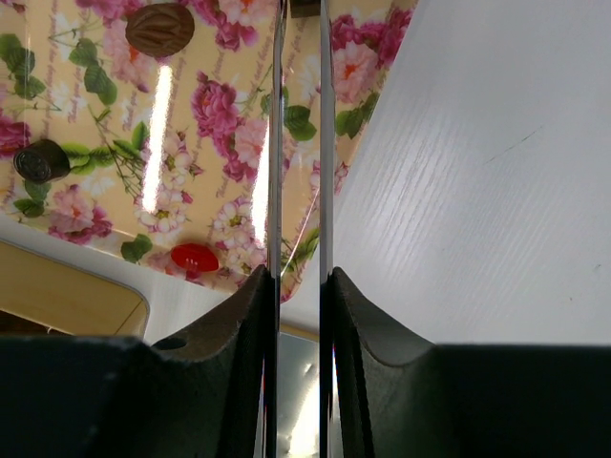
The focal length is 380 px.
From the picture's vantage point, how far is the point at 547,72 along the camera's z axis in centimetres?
20.4

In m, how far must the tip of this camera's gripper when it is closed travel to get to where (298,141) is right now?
0.106

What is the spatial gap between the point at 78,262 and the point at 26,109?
11.2 centimetres

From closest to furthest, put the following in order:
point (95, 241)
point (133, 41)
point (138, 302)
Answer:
point (133, 41), point (95, 241), point (138, 302)

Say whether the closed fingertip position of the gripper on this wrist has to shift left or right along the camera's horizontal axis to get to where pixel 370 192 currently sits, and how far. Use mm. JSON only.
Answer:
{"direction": "right", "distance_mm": 44}

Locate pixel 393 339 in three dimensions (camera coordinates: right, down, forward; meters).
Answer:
(0.019, 0.024, 0.080)

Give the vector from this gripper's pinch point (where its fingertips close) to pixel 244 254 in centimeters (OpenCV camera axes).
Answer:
(-4.1, 0.0, 11.5)

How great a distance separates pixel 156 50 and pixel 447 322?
0.264 meters

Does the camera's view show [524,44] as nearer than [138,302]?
Yes

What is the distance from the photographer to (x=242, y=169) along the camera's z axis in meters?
0.237

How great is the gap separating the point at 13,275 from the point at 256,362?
0.797ft

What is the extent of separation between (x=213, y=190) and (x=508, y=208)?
0.191m

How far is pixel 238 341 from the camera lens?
79 mm

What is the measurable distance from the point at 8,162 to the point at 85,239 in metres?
0.066

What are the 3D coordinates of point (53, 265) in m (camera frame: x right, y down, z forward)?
(-0.188, 0.028, 0.275)

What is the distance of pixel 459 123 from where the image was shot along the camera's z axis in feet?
0.717

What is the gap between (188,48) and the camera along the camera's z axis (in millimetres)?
208

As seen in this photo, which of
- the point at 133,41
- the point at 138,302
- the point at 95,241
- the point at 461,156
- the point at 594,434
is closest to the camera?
the point at 594,434

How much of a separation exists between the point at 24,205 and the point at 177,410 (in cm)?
27.3

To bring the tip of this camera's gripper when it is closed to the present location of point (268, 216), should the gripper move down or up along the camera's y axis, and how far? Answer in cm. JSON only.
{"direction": "up", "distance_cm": 2.6}

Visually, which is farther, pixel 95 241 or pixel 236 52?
pixel 95 241

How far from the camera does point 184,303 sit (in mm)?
290

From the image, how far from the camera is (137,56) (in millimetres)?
212

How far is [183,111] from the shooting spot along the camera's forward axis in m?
0.223

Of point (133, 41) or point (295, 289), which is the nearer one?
point (133, 41)

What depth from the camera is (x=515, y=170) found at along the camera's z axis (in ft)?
0.749

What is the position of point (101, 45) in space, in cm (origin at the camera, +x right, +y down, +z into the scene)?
(-11.7, -10.5, 21.1)
